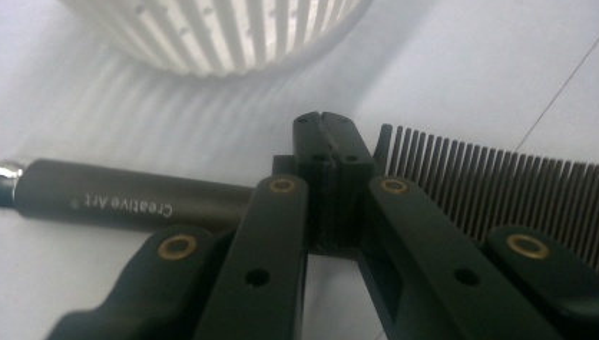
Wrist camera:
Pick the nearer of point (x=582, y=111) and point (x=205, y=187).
Point (x=205, y=187) is the nearer one.

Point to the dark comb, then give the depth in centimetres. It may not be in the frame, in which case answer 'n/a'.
(x=497, y=191), 10.8 centimetres

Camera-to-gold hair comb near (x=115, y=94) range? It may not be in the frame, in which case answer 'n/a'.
n/a

